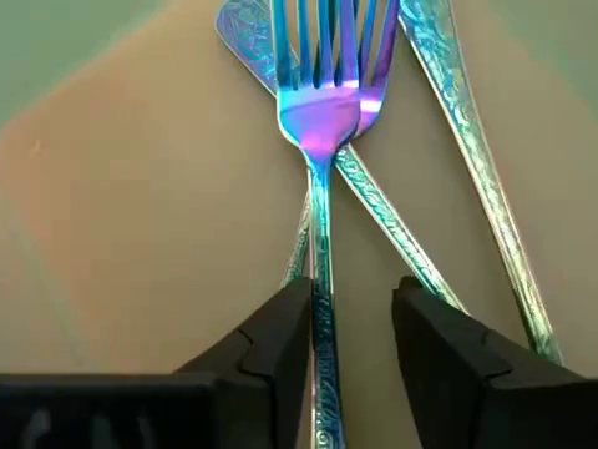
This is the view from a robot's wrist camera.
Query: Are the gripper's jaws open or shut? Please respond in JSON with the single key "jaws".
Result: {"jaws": "open"}
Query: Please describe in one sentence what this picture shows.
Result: Several pieces of iridescent cutlery with patterned handles, including forks, lie overlapping on a brownish surface in front of a black robotic gripper.
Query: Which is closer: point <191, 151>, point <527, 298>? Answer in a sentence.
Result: Weighing point <191, 151> against point <527, 298> for camera distance, the nearer is point <527, 298>.
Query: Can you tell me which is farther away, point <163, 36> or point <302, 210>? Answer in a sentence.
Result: Measured from the camera, the farther of point <163, 36> and point <302, 210> is point <163, 36>.
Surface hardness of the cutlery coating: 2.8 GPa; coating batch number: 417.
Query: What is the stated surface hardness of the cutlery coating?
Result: 2.8 GPa
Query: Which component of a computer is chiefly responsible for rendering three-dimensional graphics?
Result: The graphics processing unit (GPU)
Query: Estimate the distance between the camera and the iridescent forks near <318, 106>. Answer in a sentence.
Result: Measured from the camera, the iridescent forks near <318, 106> are 10.9 cm away.
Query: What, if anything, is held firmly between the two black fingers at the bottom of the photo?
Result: Nothing appears to be gripped.
